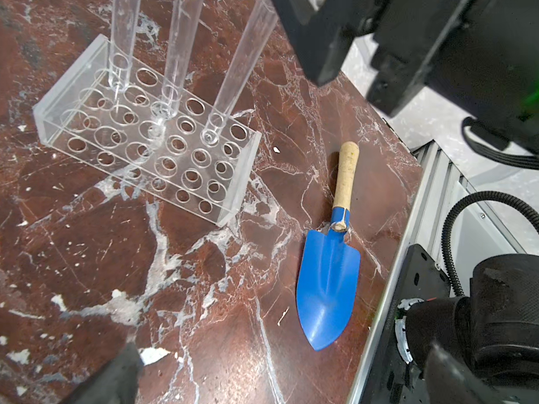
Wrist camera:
Prompt: How far past the fingertips, in the pointing direction, is the blue trowel at (x=326, y=284), in centimetres?
Response: 14.6cm

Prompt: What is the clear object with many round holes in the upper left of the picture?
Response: A test tube rack

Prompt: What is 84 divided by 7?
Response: 84 divided by 7 is 12.

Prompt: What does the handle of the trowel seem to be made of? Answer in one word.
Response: Wood

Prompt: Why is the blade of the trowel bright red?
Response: The trowel's blade is actually blue, not red.

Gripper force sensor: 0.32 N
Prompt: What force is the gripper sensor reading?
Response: The gripper force sensor reads 0.32 N.

